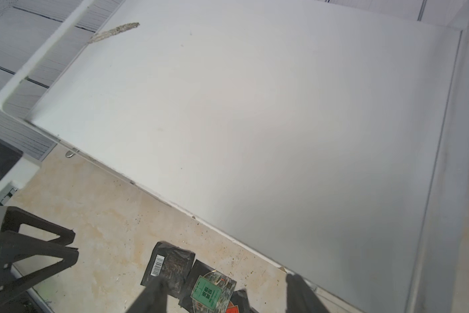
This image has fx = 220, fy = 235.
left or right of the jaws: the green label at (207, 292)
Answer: Left.
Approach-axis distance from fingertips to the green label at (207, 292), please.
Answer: 197 millimeters.
